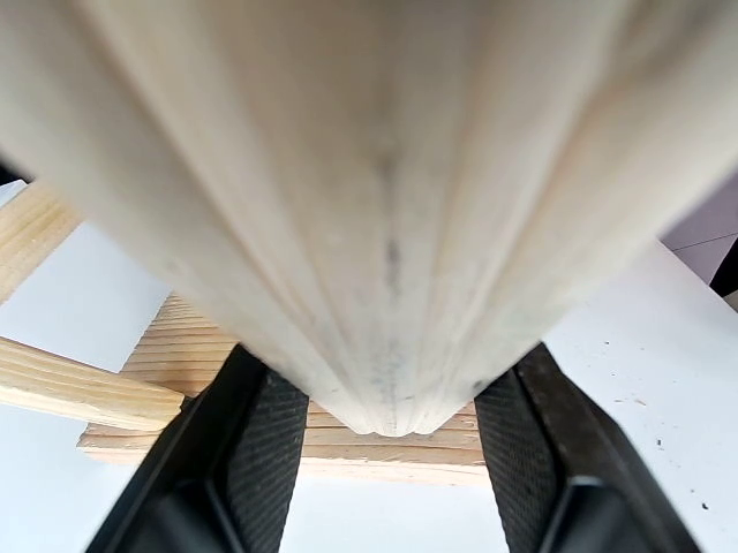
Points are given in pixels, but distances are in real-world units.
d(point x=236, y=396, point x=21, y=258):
150 mm.
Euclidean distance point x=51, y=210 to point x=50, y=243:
14 mm.
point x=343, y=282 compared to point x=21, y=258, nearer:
Point x=343, y=282.
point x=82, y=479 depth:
199 mm.
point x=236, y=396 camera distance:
61 mm.
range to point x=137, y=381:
167 mm.
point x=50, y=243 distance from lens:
150 mm.
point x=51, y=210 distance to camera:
146 mm.
